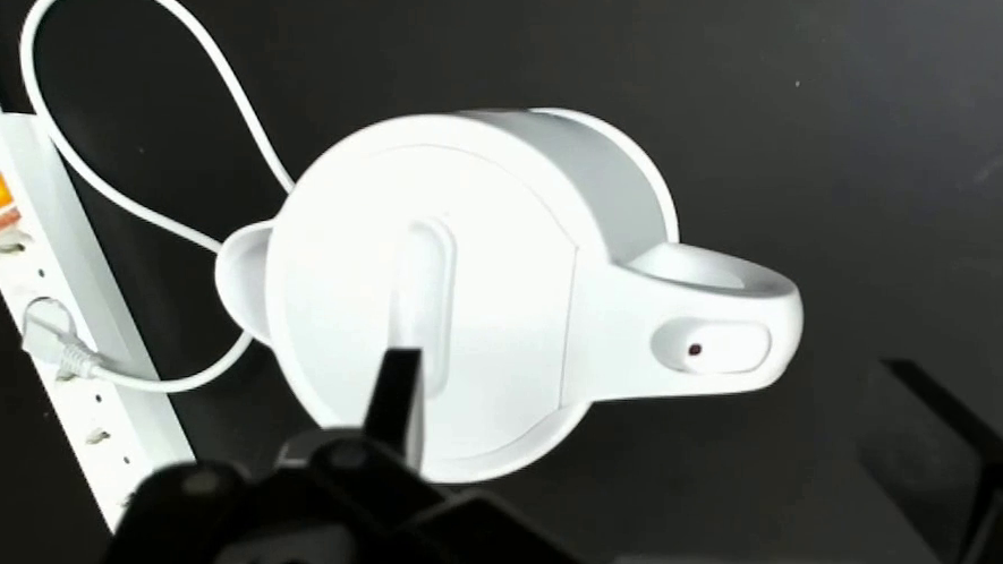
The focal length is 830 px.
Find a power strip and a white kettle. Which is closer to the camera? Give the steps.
Power strip: at (1, 159), depth ≈ 48.5 cm
White kettle: at (469, 240), depth ≈ 25.9 cm
Comparison: 25.9 < 48.5
Closer: white kettle
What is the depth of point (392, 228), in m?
0.266
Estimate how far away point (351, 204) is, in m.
0.270
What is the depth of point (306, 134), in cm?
46.6
